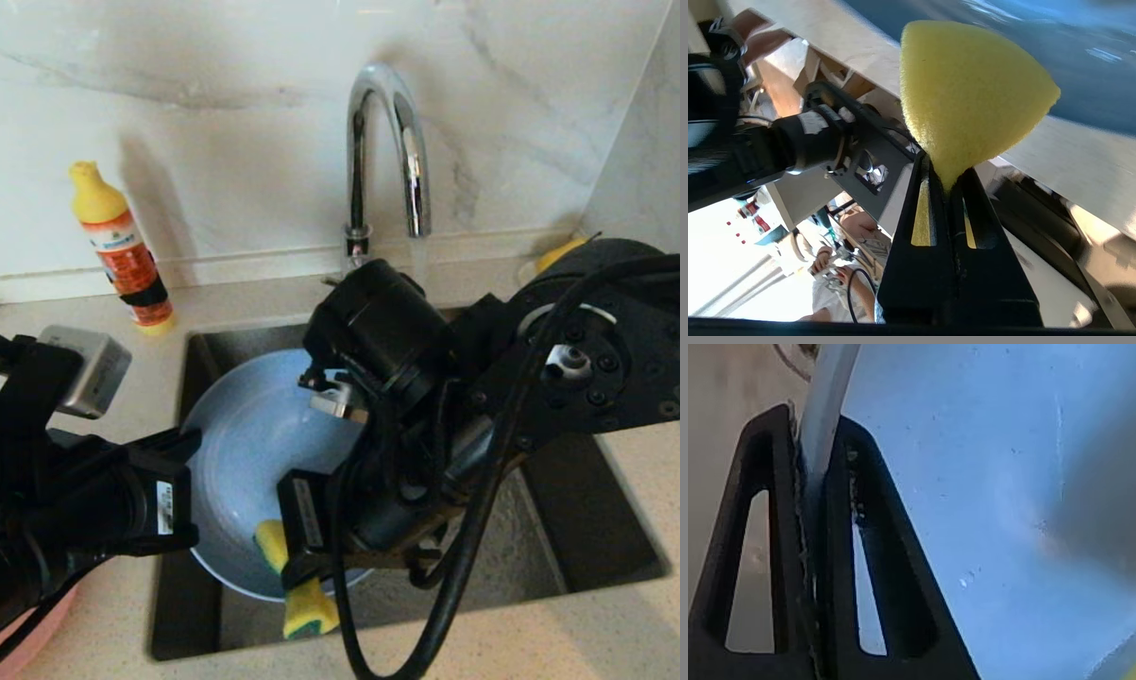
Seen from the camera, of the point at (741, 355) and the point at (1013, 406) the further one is the point at (741, 355).
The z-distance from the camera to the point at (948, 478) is 182 mm.
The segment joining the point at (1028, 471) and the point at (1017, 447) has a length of 9 mm.
